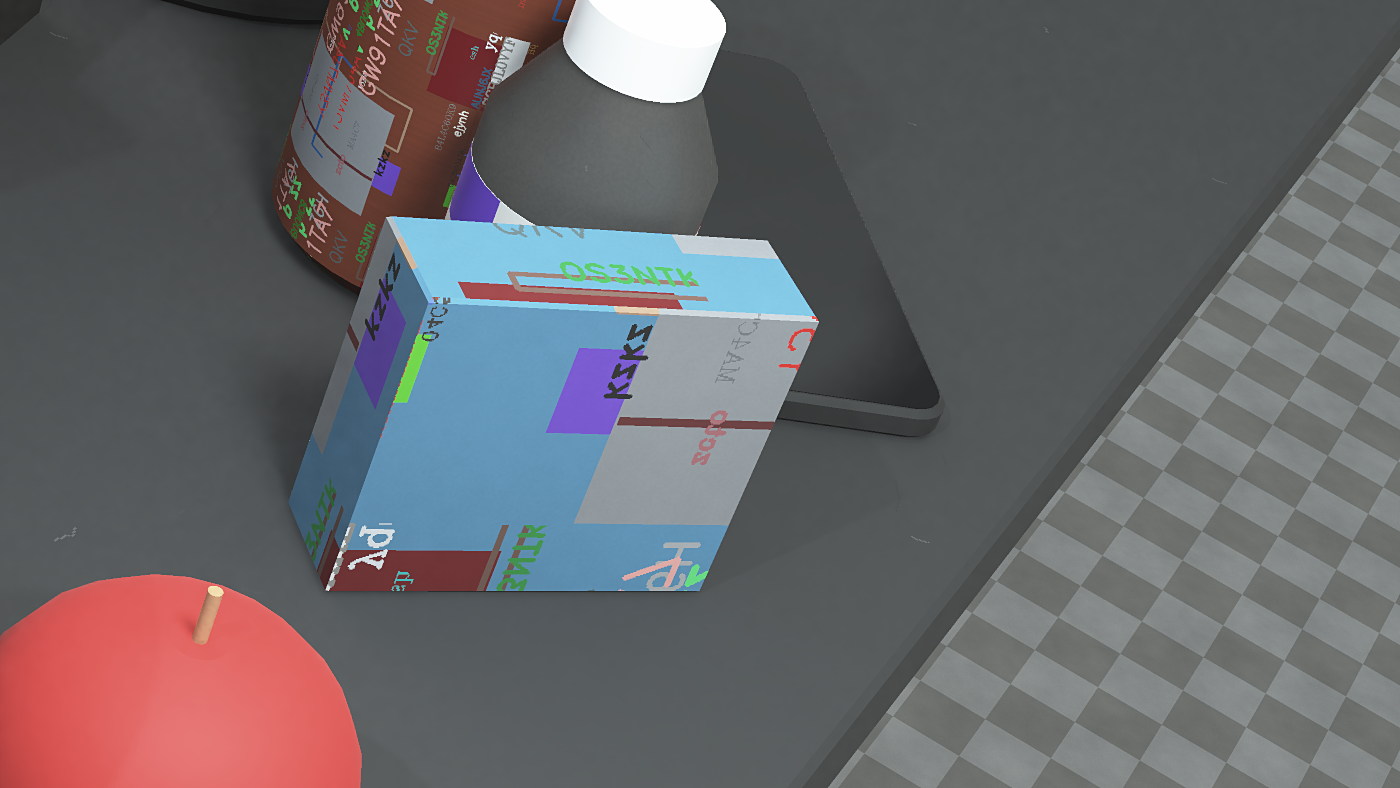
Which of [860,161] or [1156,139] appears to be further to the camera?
[1156,139]

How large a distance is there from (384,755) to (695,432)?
92mm

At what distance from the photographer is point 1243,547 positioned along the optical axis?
7.832 feet

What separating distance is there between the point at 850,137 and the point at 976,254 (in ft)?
0.173

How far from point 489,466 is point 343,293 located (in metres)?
0.105

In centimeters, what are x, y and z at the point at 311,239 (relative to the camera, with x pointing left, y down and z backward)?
(8.6, -3.4, -69.3)

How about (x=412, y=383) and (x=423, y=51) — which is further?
(x=423, y=51)

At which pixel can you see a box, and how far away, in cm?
(546, 408), 60.3 cm

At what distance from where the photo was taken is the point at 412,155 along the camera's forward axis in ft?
2.204

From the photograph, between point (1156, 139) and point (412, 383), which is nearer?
point (412, 383)

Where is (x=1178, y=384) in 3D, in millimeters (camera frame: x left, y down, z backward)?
(-389, -8, -2551)

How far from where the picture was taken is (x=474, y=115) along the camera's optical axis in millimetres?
665

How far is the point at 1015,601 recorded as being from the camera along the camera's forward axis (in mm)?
2227

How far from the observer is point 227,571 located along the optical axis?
60.9 cm

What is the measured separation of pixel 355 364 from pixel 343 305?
0.093 metres

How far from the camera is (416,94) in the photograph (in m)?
0.664

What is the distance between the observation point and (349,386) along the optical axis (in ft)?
1.987

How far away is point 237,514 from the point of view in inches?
24.56
